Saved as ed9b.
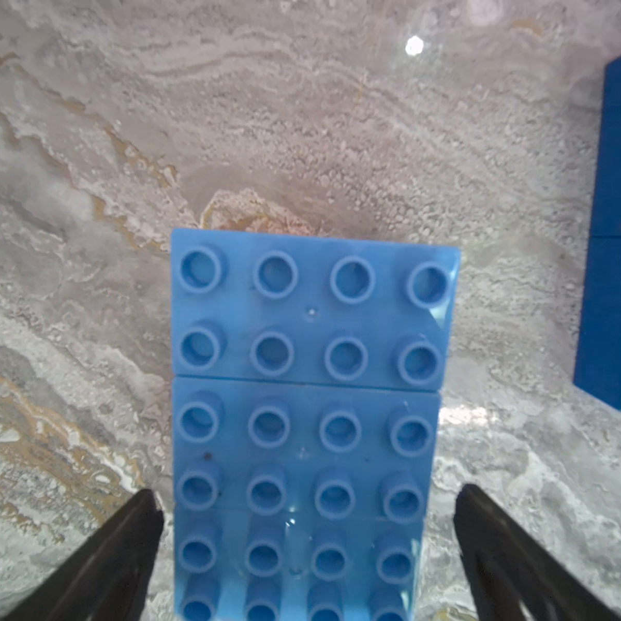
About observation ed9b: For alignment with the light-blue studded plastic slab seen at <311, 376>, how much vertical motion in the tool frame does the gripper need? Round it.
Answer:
up 4 centimeters
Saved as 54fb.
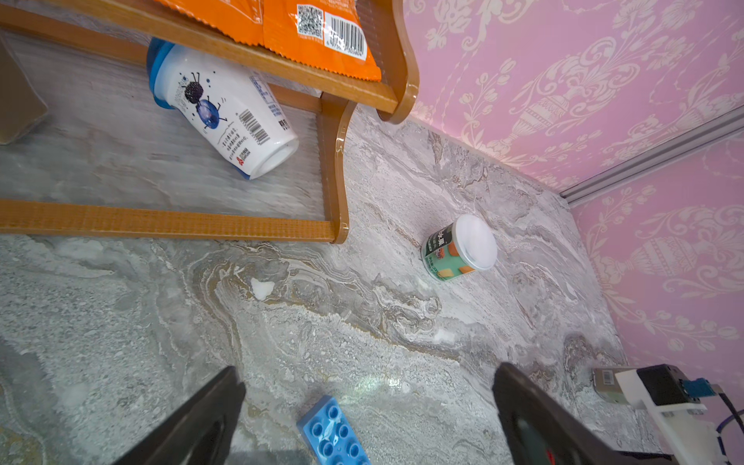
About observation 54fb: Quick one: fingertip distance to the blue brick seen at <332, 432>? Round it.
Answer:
16 centimeters
